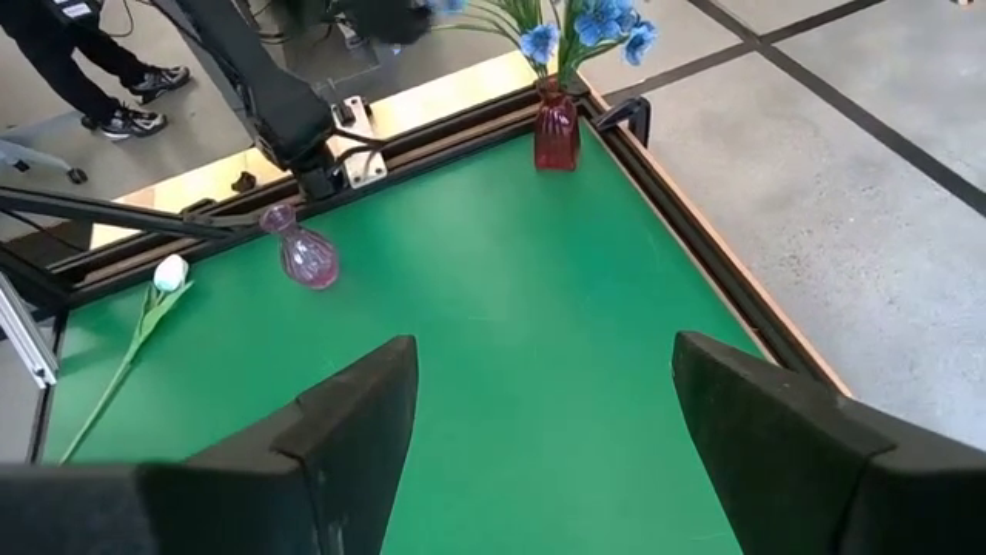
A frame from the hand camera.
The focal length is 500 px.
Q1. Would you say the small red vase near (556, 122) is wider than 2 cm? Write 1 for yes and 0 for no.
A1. 1

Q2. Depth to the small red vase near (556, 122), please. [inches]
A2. 22.9 in

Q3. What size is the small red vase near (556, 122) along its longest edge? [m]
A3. 0.106 m

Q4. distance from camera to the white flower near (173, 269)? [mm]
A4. 606 mm

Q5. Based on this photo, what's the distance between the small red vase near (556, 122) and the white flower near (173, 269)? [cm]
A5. 49.3 cm

